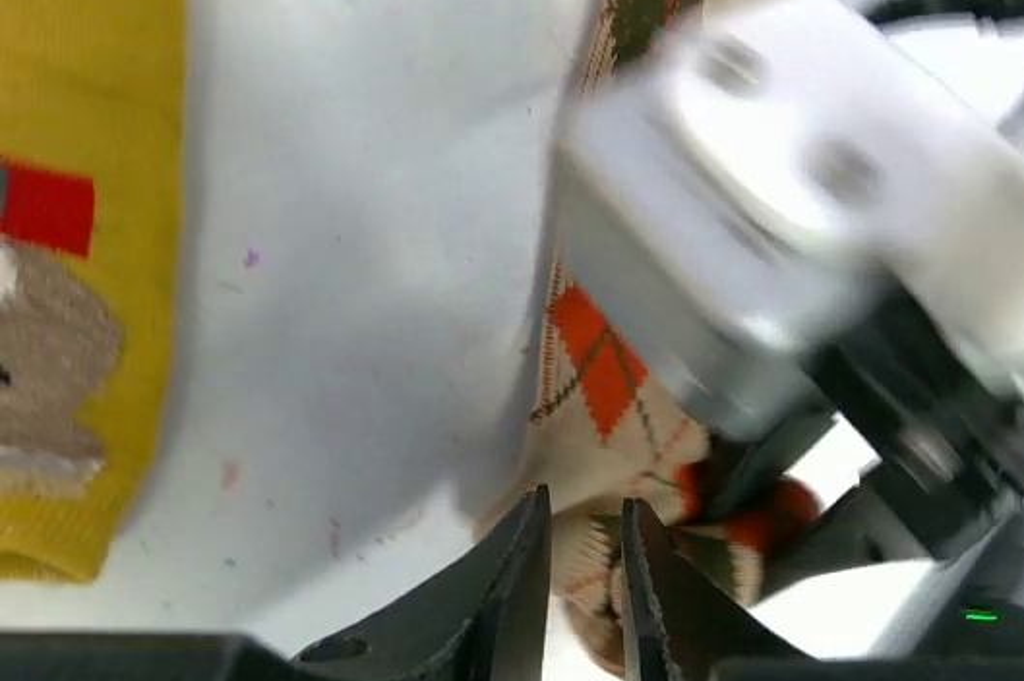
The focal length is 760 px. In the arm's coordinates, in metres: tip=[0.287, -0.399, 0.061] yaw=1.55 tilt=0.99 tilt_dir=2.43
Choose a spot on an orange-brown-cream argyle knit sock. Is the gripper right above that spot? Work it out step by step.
Orange-brown-cream argyle knit sock: at (612, 438)
Spot straight below the gripper: (457, 469)
Gap right in the image ~ 0.036 m
Gap up in the image ~ 0.006 m
Image right, in the arm's axes = (cos(yaw), sin(yaw)) = (cos(1.55), sin(1.55)) = (0.021, 1.000)
Image up, in the arm's axes = (-sin(yaw), cos(yaw)) = (-1.000, 0.021)
Move = gap right * image right + gap up * image up = 0.036 * (0.021, 1.000) + 0.006 * (-1.000, 0.021) = (-0.005, 0.036) m
Target = tip + move = (0.287, -0.399) + (-0.005, 0.036) = (0.282, -0.363) m
Length of the move = sqrt((-0.005)**2 + 0.036**2) = 0.036 m
Lined up (within 0.02 m)? 0.036 >= 0.02, so no
